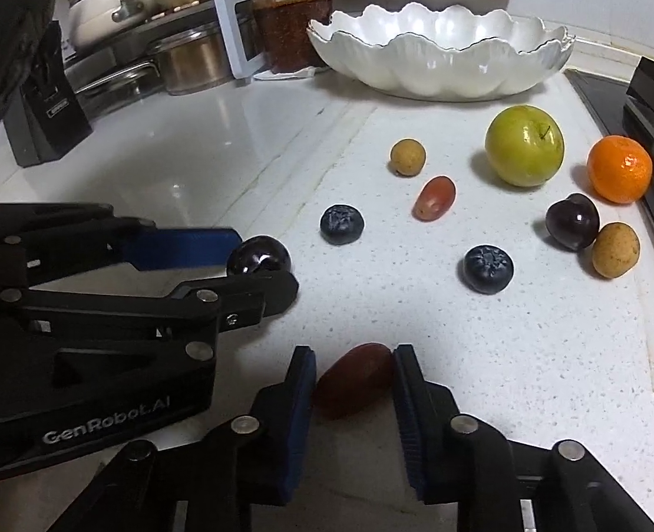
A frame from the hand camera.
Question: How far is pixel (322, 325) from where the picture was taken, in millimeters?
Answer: The depth is 150 millimeters.

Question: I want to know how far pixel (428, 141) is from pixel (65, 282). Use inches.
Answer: The distance is about 10.9 inches.

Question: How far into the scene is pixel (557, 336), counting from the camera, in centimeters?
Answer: 12.4 centimeters, roughly.

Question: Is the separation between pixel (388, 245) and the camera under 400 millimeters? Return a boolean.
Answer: true

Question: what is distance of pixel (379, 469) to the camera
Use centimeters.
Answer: Somewhere near 10.5 centimeters.

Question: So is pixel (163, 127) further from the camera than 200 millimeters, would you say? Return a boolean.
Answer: true

